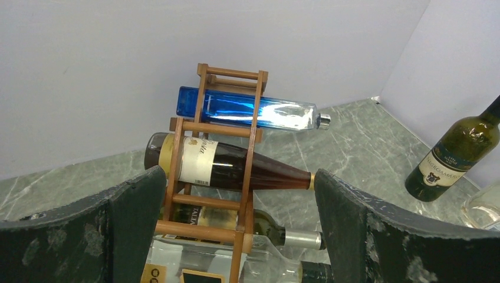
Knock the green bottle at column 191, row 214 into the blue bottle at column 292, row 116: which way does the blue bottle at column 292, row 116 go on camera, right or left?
right
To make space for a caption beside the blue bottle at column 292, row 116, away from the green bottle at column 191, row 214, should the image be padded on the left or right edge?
right
